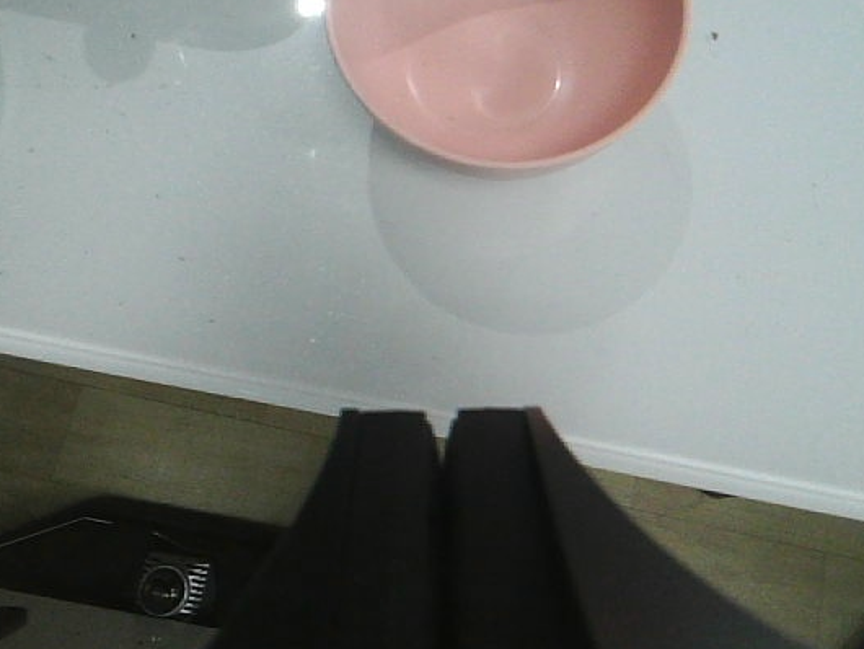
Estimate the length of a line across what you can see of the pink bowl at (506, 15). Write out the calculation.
Actual size ≈ 12.9 cm
Opposite edges: (328, 24), (685, 24)
Size in the image = 685 − 328 = 357 px
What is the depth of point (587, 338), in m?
0.314
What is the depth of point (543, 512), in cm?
8.5
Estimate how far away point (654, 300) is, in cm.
31.8
